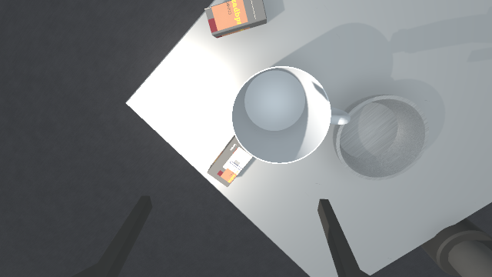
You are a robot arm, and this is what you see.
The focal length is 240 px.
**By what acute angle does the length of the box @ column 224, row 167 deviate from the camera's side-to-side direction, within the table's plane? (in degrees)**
53

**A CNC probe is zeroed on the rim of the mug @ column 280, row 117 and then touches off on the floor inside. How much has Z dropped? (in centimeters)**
11.6

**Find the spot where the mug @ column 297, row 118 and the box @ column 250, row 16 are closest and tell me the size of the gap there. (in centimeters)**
5.8

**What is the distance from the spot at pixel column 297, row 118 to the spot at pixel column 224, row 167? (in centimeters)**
12.9

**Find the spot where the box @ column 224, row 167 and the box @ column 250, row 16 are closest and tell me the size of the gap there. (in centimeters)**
13.6

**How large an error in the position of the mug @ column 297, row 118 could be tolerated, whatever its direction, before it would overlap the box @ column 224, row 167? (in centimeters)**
2.4

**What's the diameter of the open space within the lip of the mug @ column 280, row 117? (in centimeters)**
9.6

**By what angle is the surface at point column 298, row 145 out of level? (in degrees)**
89

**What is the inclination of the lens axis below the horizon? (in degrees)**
73

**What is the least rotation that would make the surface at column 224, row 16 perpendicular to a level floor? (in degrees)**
90

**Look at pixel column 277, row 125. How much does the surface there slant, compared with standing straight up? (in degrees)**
89

